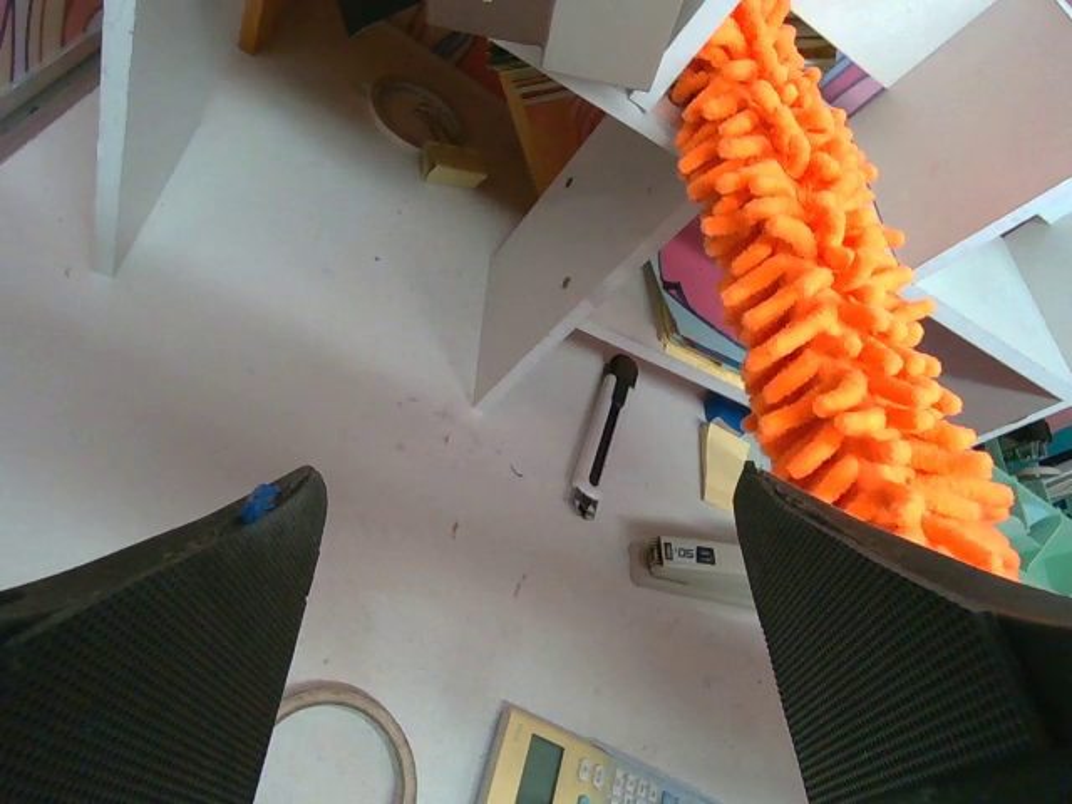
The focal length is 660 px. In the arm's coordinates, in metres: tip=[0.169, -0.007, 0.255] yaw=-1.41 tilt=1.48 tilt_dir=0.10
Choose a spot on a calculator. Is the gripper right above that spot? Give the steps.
Calculator: pixel (541, 762)
Going straight down, the gripper lands at: (270, 674)
Gap right in the image ≈ 0.149 m
Gap up in the image ≈ -0.034 m
Image right, in the arm's axes = (cos(yaw), sin(yaw)) = (cos(-1.41), sin(-1.41)) = (0.160, -0.987)
Image up, in the arm's axes = (-sin(yaw), cos(yaw)) = (0.987, 0.160)
Move = gap right × image right + gap up × image up = 0.149 × (0.160, -0.987) + (-0.034) × (0.987, 0.160) = (-0.010, -0.153) m
New position = tip + move = (0.169, -0.007) + (-0.010, -0.153) = (0.159, -0.160) m
Distance to move = √((-0.010)² + (-0.153)²) = 0.153 m
Lined up (within 0.02 m)? 0.153 ≥ 0.02, so no
